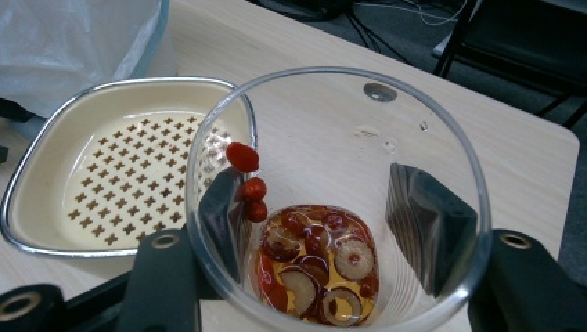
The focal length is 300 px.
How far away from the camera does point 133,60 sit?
32.1cm

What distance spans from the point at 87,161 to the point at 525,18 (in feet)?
4.274

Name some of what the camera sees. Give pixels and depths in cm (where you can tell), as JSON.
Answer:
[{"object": "perforated insert", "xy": [130, 187], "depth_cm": 20.8}, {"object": "clear glass", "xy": [332, 201]}]

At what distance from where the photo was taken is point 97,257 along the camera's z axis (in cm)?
15.0

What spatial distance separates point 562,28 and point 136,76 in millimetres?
1269

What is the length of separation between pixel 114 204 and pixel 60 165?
50 mm

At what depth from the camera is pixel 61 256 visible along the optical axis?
5.91 inches

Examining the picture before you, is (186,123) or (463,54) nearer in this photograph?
(186,123)

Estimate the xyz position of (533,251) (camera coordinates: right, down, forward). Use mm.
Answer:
(51, 18, 63)

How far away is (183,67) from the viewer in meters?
0.454

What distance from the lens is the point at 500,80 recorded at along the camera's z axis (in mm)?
1467

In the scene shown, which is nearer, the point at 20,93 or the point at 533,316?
the point at 533,316

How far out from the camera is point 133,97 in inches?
9.34

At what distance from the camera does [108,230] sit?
18.6 cm

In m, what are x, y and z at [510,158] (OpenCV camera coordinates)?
(0.265, -0.009, 0.365)

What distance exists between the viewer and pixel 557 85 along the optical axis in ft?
2.854

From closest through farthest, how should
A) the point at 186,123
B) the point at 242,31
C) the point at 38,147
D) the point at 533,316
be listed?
1. the point at 533,316
2. the point at 38,147
3. the point at 186,123
4. the point at 242,31

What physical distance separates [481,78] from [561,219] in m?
1.410
